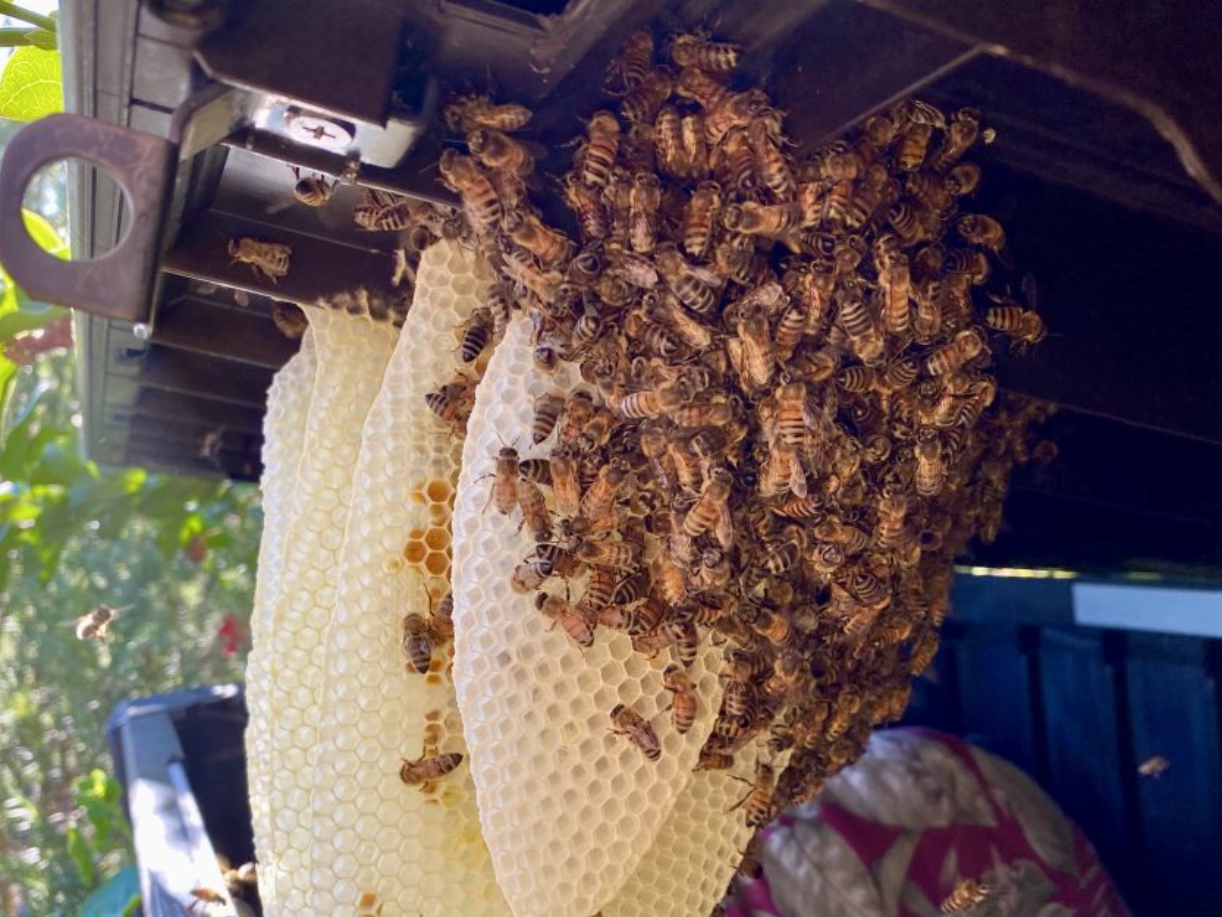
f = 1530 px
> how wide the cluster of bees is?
126 mm
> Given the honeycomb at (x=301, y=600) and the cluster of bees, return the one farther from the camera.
the honeycomb
